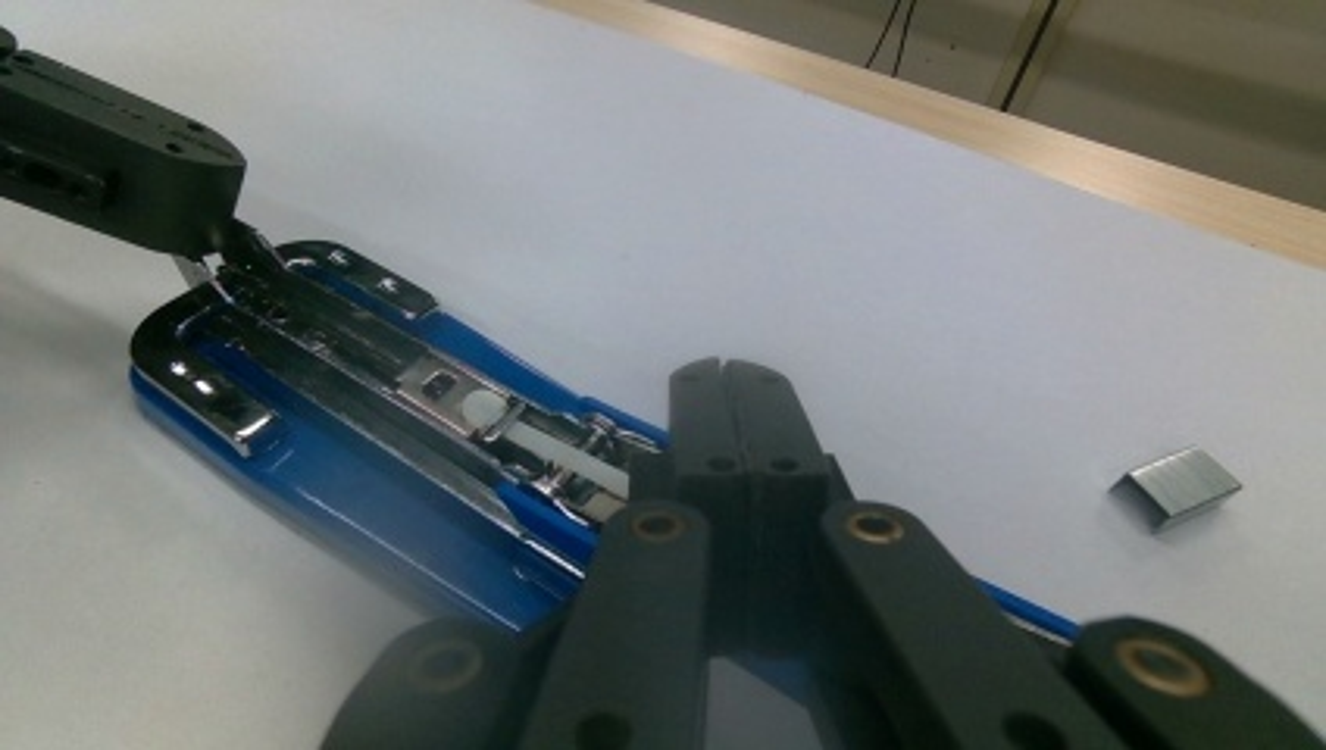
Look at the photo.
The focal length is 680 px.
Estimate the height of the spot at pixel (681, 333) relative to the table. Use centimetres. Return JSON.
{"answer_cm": 0.0}
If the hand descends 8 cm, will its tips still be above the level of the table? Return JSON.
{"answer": false}
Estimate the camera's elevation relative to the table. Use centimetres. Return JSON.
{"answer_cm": 12.5}
